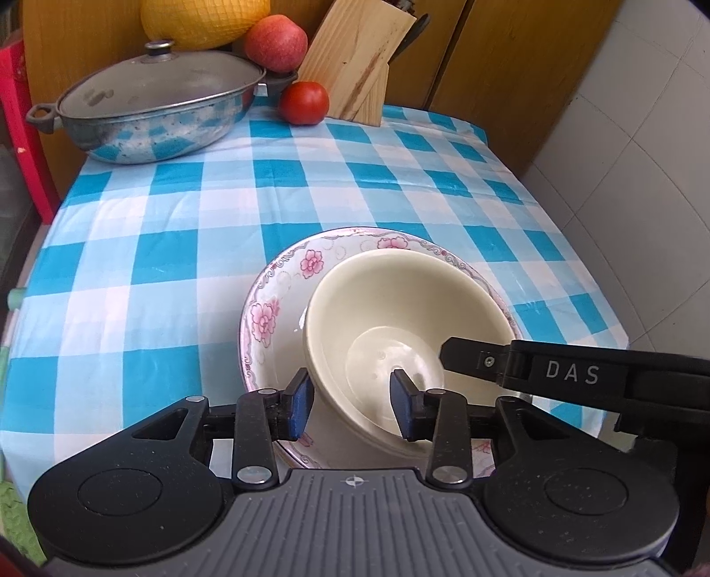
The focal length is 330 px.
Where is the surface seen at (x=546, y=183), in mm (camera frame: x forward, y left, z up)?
(720, -501, 305)

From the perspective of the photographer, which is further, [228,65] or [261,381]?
[228,65]

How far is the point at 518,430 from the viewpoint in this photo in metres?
0.07

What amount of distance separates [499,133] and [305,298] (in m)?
0.69

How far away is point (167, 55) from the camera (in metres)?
0.26

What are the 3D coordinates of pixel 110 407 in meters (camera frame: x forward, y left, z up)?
(0.158, 0.152, -0.067)

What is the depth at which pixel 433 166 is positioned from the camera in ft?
1.43

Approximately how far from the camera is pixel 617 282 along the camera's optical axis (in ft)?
1.83

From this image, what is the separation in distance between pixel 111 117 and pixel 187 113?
77 mm

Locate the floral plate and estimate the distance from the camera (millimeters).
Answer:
(276,305), 185 millimeters

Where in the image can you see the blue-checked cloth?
[176,231]

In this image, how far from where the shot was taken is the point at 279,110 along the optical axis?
39.2 cm

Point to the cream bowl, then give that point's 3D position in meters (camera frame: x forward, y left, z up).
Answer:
(408, 310), at (0.187, -0.031, -0.005)

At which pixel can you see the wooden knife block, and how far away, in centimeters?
[355, 66], 38.9 centimeters

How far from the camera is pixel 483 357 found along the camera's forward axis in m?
0.14

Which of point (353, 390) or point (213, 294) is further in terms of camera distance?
point (213, 294)

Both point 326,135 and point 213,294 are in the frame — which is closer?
point 213,294

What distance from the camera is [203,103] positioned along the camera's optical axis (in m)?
0.25

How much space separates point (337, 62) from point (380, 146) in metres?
0.14

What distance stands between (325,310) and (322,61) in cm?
41.4

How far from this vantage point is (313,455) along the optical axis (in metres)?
0.13
